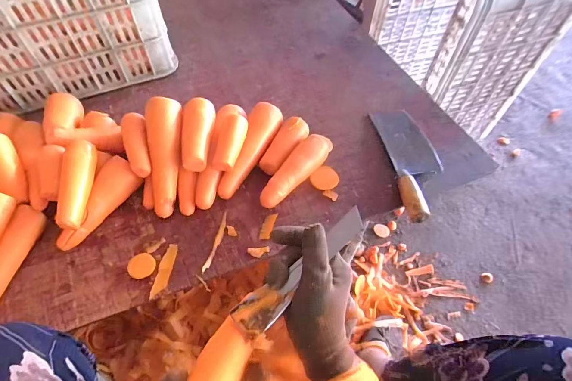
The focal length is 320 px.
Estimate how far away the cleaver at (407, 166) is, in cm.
57.6
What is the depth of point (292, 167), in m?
0.538
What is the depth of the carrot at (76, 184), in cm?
48.6
